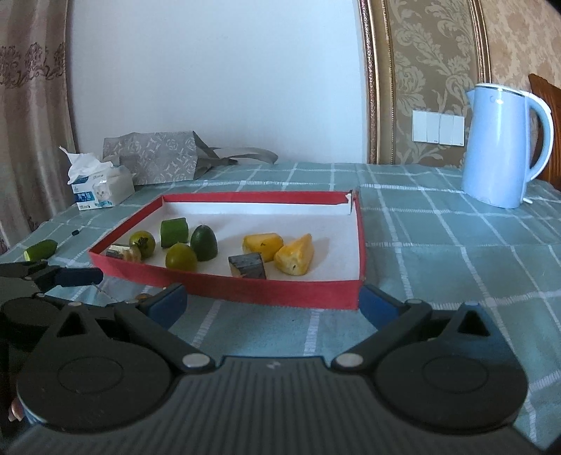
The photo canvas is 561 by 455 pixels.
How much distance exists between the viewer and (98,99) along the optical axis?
0.87m

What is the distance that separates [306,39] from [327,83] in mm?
160

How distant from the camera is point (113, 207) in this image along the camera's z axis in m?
0.51

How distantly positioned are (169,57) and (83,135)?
600 mm

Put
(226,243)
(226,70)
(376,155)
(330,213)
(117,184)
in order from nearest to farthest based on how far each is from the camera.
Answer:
1. (226,243)
2. (330,213)
3. (117,184)
4. (376,155)
5. (226,70)

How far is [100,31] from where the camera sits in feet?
2.36

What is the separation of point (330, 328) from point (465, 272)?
174 mm

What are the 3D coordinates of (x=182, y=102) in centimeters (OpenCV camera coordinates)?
(-31.7, -42.4, 81.6)

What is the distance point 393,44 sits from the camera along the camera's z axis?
1.748ft

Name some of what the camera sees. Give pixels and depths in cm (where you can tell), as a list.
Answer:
- blue kettle [505, 143]
- tissue pack [100, 185]: 47.5 cm
- red tray [245, 286]: 21.9 cm

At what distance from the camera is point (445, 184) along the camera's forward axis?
1.534 feet

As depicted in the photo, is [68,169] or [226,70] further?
[68,169]

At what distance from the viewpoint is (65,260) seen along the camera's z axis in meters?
0.32

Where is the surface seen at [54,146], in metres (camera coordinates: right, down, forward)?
(-0.993, -0.344, 0.843)

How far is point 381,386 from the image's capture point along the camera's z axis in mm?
45

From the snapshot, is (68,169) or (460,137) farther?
(68,169)

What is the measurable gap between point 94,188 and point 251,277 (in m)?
0.47

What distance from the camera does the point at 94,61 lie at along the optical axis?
2.582ft
